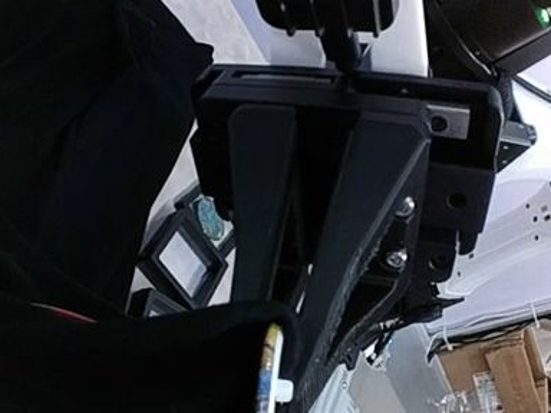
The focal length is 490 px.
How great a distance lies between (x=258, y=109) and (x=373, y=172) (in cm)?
3.8

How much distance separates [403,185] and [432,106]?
36mm

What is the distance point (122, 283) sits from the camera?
35.5 cm

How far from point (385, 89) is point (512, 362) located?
88.1cm

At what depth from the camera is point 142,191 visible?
0.398 m

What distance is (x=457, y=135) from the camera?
0.482 ft

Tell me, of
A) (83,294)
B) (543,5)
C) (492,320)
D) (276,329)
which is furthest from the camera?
(492,320)

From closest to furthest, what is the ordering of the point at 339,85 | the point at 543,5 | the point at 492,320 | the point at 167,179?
the point at 339,85, the point at 543,5, the point at 167,179, the point at 492,320

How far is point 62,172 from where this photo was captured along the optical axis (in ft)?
1.104

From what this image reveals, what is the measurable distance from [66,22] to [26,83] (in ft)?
0.267

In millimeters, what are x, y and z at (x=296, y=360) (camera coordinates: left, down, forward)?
(-5, 33, 105)

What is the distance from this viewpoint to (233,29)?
0.650 m

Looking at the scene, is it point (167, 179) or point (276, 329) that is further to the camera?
point (167, 179)

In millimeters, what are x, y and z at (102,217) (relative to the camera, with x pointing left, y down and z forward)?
(128, 8, 358)

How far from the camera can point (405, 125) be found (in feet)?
0.426

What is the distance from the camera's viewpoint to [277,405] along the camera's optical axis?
0.337ft

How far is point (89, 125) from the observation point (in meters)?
0.367

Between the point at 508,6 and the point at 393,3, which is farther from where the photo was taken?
the point at 508,6

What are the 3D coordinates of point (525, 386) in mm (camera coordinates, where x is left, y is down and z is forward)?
(-494, 348, 859)

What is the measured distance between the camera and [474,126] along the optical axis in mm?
145

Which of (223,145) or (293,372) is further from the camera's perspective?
(223,145)

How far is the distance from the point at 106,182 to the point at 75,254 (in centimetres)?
6.7

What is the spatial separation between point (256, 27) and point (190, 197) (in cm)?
34.0
